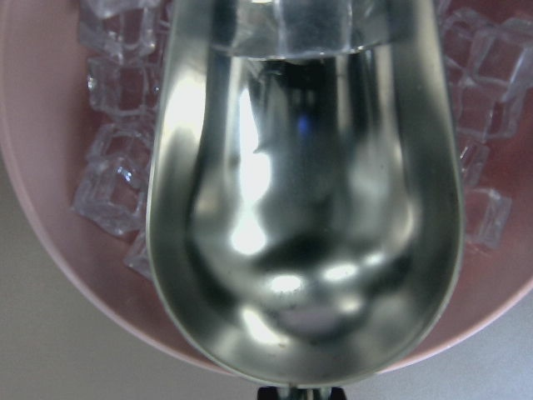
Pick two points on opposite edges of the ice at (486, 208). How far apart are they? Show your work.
Physical size ≈ 2.4 cm
Edge pixels: (481, 243), (490, 188)
Size in the image = √((490 - 481)² + (243 - 188)²) = 56 px
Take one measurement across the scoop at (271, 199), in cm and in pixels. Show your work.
Physical size ≈ 9.7 cm
Edge pixels: (149, 199), (461, 199)
Size in the image = 461 - 149 = 312 px
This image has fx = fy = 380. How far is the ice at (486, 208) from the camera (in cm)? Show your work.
Depth = focal length × physical size / size in the image = 380 × 2.4 / 56 = 16.3 cm
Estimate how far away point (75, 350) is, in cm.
27.8
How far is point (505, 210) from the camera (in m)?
0.163
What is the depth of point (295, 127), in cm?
14.1
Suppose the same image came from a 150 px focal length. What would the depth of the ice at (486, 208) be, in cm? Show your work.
Depth = focal length × physical size / size in the image = 150 × 2.4 / 56 = 6.4 cm
